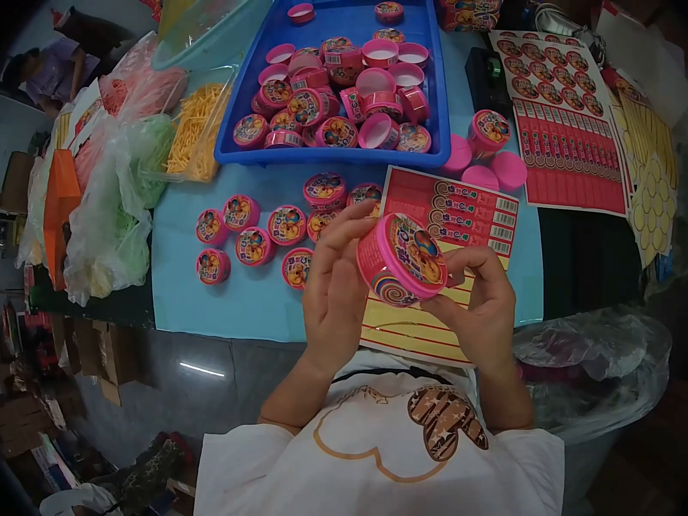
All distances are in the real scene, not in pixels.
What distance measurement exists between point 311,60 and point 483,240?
439 mm

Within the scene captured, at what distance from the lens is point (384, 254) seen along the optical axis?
157 millimetres

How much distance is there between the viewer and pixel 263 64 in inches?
16.45

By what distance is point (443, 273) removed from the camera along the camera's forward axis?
17.9 centimetres

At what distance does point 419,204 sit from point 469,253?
0.203 meters

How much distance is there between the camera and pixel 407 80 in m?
0.398

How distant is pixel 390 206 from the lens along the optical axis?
1.245 feet

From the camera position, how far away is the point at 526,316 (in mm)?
358

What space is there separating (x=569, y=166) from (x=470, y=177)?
22.4 centimetres

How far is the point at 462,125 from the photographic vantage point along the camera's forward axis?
0.393 metres

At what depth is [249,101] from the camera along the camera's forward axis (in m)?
0.417

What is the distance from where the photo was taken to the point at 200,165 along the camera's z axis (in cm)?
43.8

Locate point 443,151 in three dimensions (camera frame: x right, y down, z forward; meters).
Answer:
(0.137, -0.150, 0.328)

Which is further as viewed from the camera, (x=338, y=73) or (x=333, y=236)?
(x=338, y=73)

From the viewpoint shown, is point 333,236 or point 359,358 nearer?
point 333,236

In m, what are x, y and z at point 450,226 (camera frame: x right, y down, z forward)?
(0.158, -0.047, 0.370)

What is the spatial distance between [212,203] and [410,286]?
1.481ft

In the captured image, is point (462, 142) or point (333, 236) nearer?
point (333, 236)

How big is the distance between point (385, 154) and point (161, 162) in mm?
472

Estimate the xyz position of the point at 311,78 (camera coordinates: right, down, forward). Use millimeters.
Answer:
(-56, -291, 355)

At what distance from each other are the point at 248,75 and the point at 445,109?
36.4 cm
